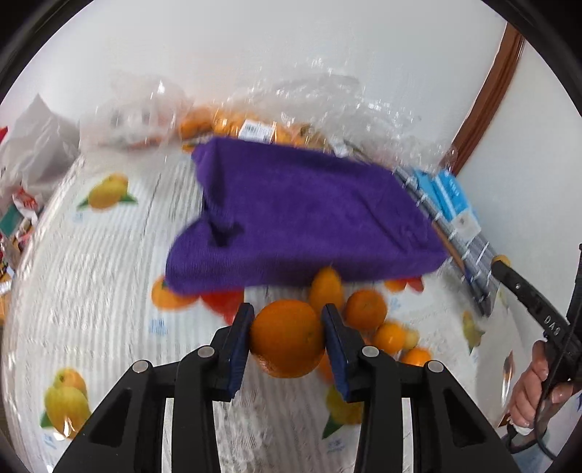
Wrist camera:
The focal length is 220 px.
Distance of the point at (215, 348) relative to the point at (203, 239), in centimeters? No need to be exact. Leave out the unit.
11
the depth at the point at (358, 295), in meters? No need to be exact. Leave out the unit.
0.20
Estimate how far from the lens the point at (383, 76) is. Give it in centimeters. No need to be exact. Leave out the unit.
37
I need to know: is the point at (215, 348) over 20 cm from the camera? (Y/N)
N
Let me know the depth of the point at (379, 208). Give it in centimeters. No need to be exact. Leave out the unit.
33
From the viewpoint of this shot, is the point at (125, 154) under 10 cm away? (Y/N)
N
